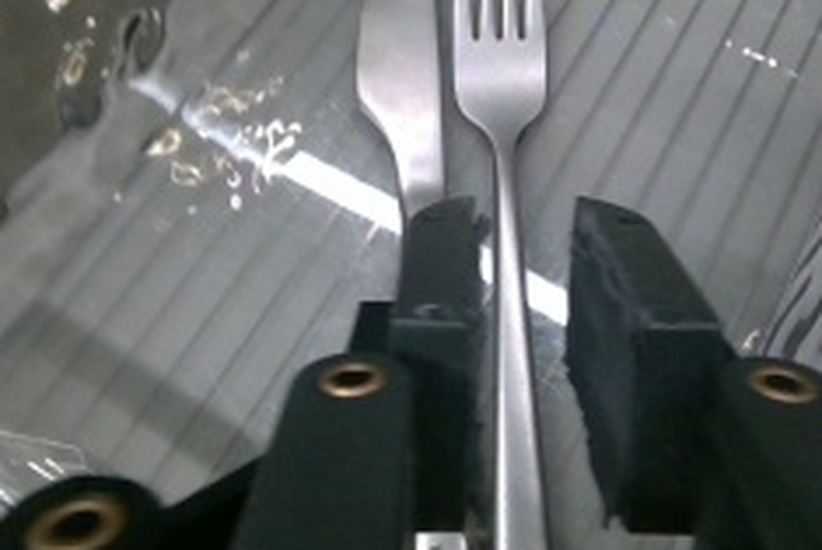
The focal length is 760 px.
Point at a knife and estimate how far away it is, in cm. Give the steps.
Pixel: (400, 47)
Edge pixels: (362, 23), (435, 20)
Size in pixels = sqrt((435 - 362)^2 + (23 - 20)^2) = 73 px
Real size: about 1.9 cm
Depth = focal length * real size / size in pixels = 760 * 1.9 / 73 = 19.8 cm
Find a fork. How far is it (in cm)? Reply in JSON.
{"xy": [501, 82], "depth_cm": 19.1}
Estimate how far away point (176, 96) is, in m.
0.19
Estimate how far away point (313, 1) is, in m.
0.20
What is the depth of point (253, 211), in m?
0.18
